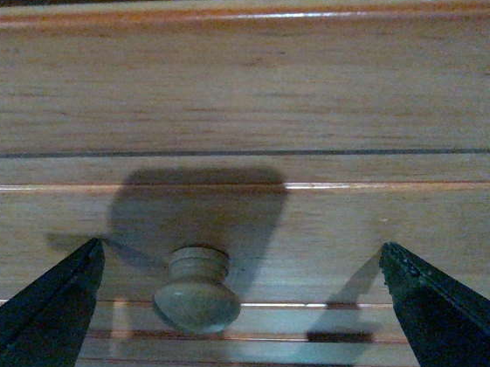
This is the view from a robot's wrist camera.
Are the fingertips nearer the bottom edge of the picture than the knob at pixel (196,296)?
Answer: No.
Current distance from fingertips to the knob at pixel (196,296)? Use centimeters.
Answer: 2.0 cm.
